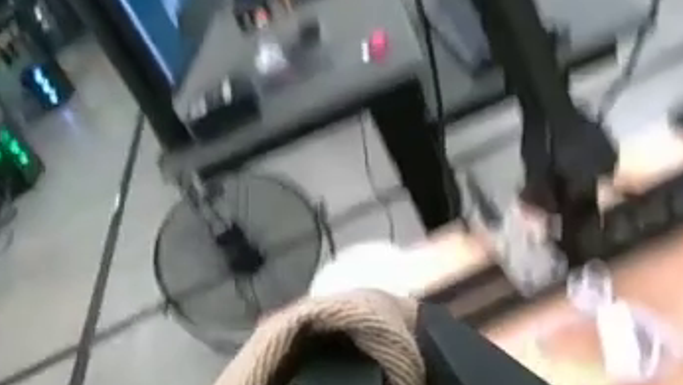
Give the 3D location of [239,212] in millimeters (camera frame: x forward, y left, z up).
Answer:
(2086, 333, -66)

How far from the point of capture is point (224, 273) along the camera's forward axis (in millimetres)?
2066

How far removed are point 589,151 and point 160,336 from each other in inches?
88.88

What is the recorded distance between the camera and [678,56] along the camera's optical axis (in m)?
2.557

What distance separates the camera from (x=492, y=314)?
67.1 centimetres

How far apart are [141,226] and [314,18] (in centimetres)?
246.3

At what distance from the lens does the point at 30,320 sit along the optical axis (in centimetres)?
313.2

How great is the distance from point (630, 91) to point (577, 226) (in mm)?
2071

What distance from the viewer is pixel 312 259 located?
2.086 m

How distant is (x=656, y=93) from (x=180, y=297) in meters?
1.876

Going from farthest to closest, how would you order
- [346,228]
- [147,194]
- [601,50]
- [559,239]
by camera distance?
1. [147,194]
2. [346,228]
3. [601,50]
4. [559,239]

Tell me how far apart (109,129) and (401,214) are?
3646 millimetres

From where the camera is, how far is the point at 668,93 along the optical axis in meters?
2.375

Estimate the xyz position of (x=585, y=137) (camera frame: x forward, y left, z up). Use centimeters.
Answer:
(58.7, -22.2, 5.0)

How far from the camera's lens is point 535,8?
55.6 centimetres

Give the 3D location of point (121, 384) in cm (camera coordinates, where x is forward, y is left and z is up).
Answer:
(238.9, 83.8, -72.9)

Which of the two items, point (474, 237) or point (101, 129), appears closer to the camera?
point (474, 237)

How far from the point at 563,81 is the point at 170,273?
5.565 ft

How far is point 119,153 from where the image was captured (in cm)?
474.0

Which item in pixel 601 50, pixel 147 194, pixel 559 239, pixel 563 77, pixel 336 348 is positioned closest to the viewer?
pixel 336 348

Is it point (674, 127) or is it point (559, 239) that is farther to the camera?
point (674, 127)

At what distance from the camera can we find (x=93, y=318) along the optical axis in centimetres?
286.5

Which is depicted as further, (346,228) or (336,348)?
(346,228)
